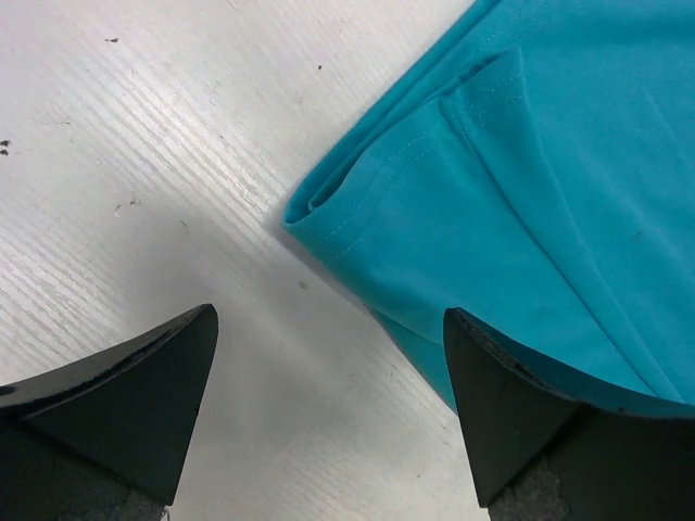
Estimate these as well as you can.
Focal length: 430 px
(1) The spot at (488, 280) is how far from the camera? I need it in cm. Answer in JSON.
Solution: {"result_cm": 20.9}
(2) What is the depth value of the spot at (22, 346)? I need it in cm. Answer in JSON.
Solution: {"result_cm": 14.7}
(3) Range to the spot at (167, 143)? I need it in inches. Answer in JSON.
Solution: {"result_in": 6.2}
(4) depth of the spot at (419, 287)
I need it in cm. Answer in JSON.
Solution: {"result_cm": 19.7}
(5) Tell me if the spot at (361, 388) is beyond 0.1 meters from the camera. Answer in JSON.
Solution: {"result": true}
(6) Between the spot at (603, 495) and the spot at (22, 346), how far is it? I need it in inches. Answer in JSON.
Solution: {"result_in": 6.8}
